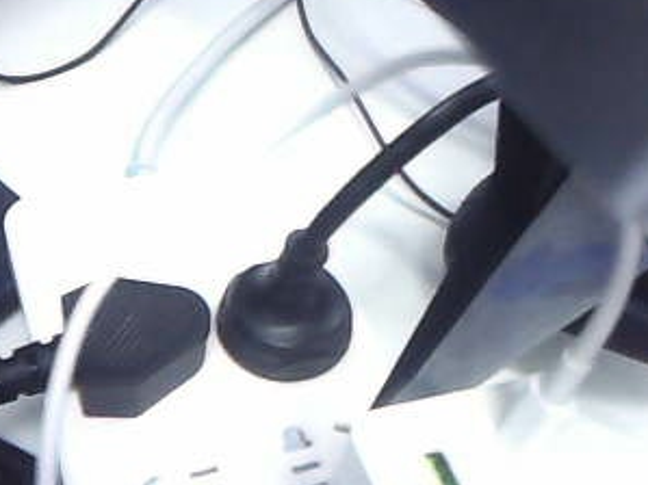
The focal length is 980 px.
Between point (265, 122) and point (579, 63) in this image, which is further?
point (265, 122)

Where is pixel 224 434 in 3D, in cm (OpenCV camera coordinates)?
(-2.6, 5.0, 25.5)

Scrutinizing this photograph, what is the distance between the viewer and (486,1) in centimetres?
11.0

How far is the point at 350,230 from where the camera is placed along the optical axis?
35.0 cm

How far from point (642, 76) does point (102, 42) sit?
1.105ft

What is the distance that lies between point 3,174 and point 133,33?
9.5 cm

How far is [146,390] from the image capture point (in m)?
0.25

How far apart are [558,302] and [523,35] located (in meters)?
0.11

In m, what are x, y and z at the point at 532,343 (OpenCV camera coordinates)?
(0.045, 0.022, 0.215)

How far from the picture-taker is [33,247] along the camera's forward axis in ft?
0.94

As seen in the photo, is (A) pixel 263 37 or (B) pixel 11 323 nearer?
(B) pixel 11 323

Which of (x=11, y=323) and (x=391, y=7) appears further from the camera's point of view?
(x=391, y=7)

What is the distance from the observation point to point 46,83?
0.39 metres

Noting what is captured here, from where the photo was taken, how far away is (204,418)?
25.7 cm

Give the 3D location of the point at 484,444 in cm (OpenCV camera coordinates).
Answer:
(3.0, 3.8, 18.3)

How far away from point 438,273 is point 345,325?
0.253 ft

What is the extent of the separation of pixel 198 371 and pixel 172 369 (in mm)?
15

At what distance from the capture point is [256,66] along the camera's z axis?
409 millimetres

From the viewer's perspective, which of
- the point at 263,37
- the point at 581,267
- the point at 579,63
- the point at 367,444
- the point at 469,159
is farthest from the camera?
the point at 263,37

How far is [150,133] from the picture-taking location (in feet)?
1.23

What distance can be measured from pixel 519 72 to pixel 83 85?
31.0 centimetres

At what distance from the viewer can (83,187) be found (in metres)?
0.30

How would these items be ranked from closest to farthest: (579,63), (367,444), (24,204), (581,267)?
1. (579,63)
2. (367,444)
3. (581,267)
4. (24,204)
